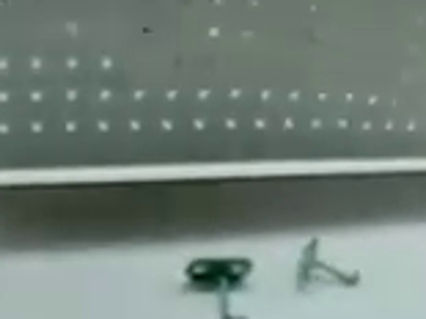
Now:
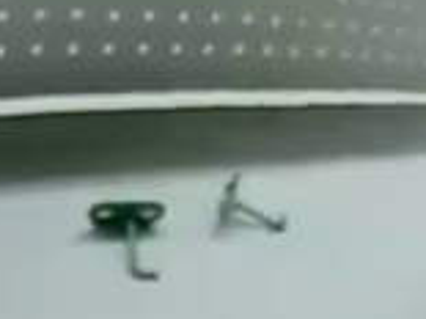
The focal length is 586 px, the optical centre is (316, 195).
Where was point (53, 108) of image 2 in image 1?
[149, 177]
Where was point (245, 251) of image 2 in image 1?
[325, 303]
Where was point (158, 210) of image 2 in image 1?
[246, 266]
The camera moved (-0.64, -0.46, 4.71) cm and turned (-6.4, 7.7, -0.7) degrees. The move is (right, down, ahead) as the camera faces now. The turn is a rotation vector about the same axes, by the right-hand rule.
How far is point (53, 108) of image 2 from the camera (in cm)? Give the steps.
In image 1: (149, 177)
Lens distortion: too large to triangulate
Depth by eye ≈ 39.0 cm
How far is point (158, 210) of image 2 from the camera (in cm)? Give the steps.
In image 1: (246, 266)
Lens distortion: too large to triangulate
Depth by eye ≈ 32.2 cm
